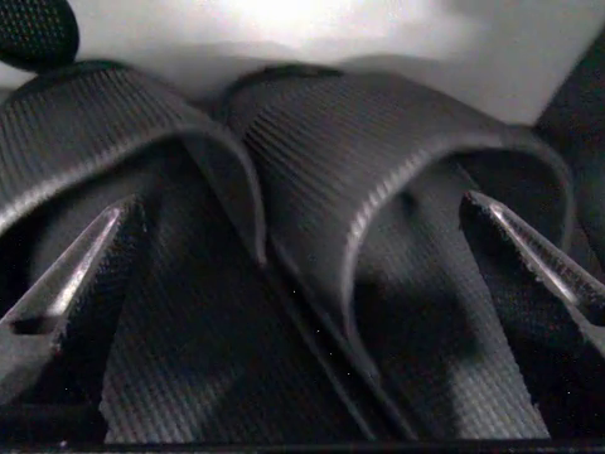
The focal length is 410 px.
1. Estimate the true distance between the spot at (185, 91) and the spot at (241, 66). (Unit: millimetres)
34 mm
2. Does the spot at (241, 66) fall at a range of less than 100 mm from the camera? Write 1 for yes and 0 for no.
0
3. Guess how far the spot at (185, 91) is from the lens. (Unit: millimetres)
218 mm
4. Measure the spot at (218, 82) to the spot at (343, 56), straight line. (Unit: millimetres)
66 mm
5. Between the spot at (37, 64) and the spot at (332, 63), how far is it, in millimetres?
149 mm
